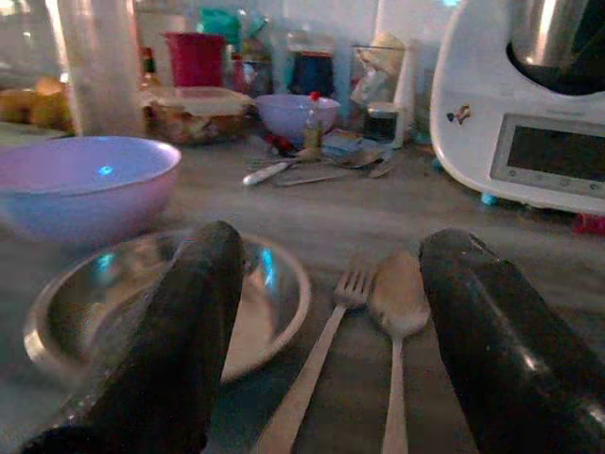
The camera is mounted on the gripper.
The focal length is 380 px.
Operator: please estimate depth for the surface at (325, 339)
Measure in centimeters. Tell me briefly.
Robot: Close to 21.8 centimeters.
Operator: closer to camera: the fork near (318, 364) or the surface at (273, 174)? Answer in a sentence.
Robot: It looks like the fork near (318, 364) is nearer.
Operator: In this picture, how far from the camera is the surface at (344, 265) in centimeters? Tell me briefly.
Robot: About 31.0 centimeters.
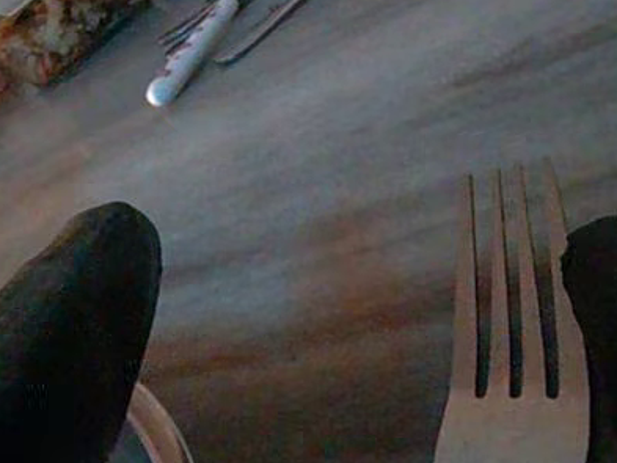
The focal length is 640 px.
Operator: please estimate depth for the fork near (509, 422)
Measure in centimeters. Tell me briefly.
Robot: Close to 9.4 centimeters.
Operator: closer to camera: the surface at (369, 94) or the surface at (452, 460)? Answer in a sentence.
Robot: It looks like the surface at (452, 460) is nearer.
Operator: In this picture, how far from the camera is the surface at (606, 383) in centimeters? Tell me briefly.
Robot: About 8.8 centimeters.
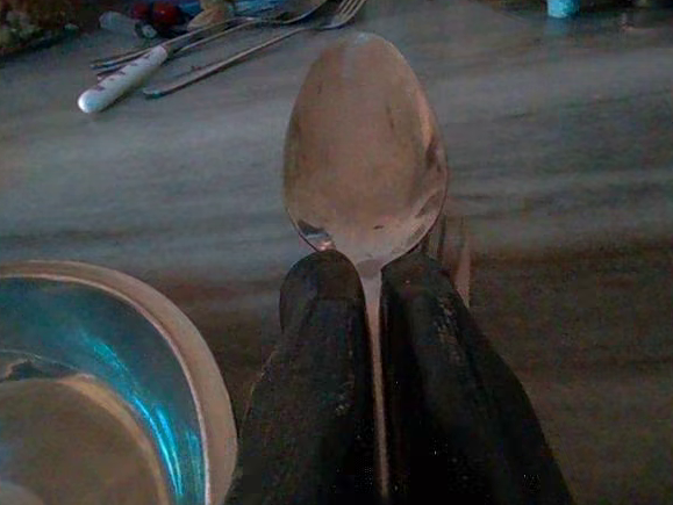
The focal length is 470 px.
Operator: please estimate depth for the spoon near (365, 148)
Measure in centimeters. Tell me briefly.
Robot: Close to 12.3 centimeters.
Operator: closer to camera: the surface at (596, 381) or the surface at (622, 117)? Answer in a sentence.
Robot: It looks like the surface at (596, 381) is nearer.
Operator: In this picture, how far from the camera is the surface at (16, 6) in centimeters? Tell me briefly.
Robot: About 38.6 centimeters.
